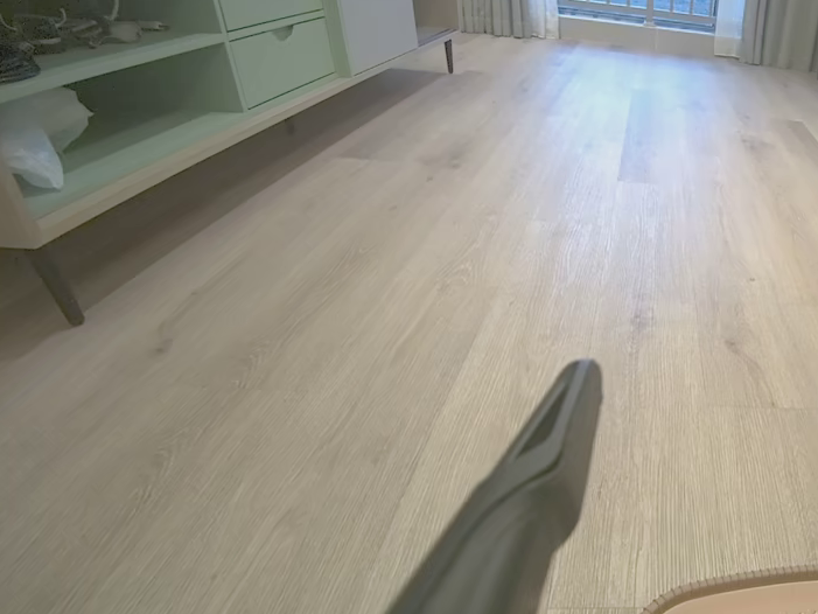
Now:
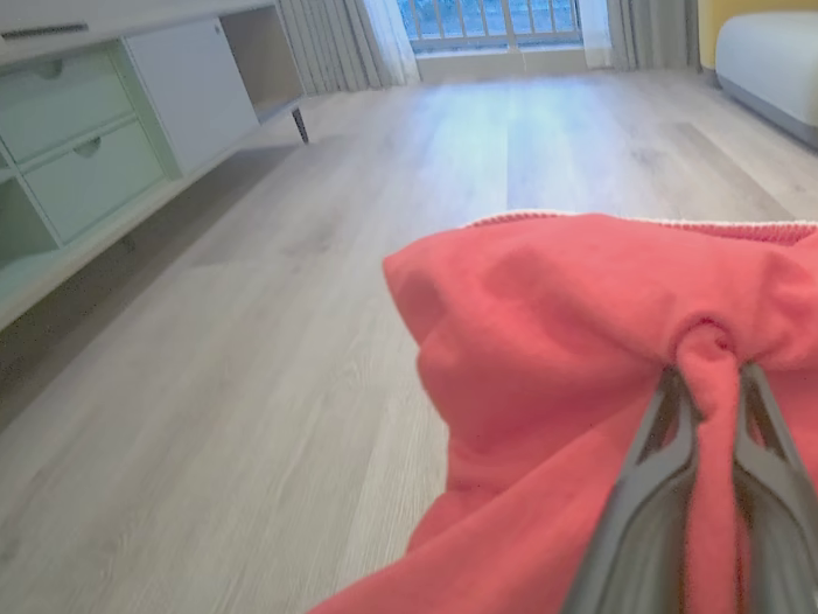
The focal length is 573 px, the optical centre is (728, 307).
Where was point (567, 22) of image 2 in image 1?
[704, 9]
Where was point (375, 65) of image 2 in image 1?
[521, 16]
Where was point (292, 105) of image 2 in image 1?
[446, 36]
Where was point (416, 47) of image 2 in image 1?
[561, 6]
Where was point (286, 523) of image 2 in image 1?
[396, 376]
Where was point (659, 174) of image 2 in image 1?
[763, 163]
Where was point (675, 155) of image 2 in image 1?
[781, 149]
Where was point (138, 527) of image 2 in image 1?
[274, 351]
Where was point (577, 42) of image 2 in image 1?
[709, 29]
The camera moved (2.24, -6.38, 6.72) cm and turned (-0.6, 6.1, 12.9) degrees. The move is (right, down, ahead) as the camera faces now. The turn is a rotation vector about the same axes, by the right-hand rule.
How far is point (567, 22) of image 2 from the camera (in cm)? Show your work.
In image 1: (704, 9)
Lens distortion: small
With the camera's turn undone = (704, 9) rotated by (0.6, -6.1, -12.9) degrees = (574, 16)
Disparity in x = 574 - 567 = 7 px, too small to triangulate
Depth by eye ~ 345.1 cm
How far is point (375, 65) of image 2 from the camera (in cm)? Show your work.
In image 1: (521, 16)
Lens distortion: small
With the camera's turn undone = (521, 16) rotated by (0.6, -6.1, -12.9) degrees = (383, 57)
Disparity in x = 383 - 375 = 8 px, too small to triangulate
Depth by eye ~ 300.9 cm
